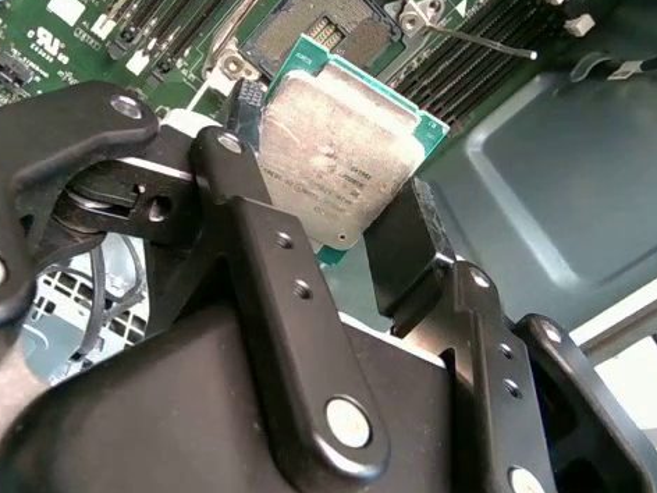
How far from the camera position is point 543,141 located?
0.856ft

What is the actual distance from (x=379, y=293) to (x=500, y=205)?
0.129m

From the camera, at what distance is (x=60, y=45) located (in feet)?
0.816

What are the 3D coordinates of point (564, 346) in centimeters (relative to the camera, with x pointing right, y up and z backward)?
(5.1, -2.2, -12.3)

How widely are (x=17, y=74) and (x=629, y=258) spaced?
273 millimetres

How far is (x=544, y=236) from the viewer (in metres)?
0.226

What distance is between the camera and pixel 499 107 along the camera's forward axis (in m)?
0.293

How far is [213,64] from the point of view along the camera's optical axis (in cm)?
26.0

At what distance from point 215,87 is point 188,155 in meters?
0.153

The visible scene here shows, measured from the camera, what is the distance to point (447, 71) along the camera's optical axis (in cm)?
27.6

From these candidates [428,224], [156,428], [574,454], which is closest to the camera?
[156,428]

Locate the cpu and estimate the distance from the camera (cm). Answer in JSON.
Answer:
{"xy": [340, 152], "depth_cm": 14.6}

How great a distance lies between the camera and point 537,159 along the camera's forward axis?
25.6 centimetres

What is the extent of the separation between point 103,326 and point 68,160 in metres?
0.265

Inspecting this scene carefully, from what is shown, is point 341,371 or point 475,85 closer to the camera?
point 341,371

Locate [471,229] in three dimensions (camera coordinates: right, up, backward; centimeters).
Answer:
(6.5, 0.8, -25.7)

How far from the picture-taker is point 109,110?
0.326ft

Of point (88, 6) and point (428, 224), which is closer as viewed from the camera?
point (428, 224)
